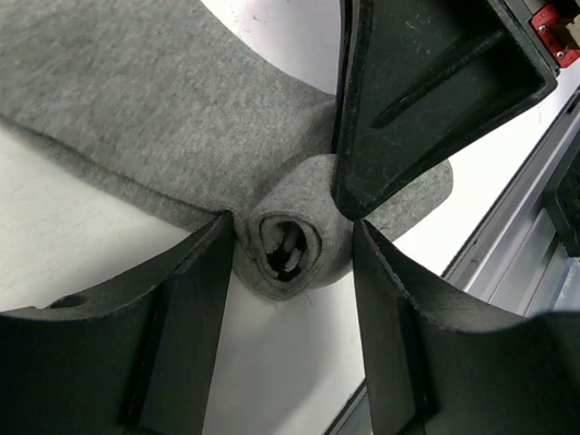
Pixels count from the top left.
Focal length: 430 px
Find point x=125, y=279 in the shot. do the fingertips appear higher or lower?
higher
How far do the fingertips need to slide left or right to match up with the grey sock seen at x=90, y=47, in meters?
0.068 meters to the left
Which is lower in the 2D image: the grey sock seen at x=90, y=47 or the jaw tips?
the jaw tips
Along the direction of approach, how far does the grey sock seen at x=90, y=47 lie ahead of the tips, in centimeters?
4.1 centimeters
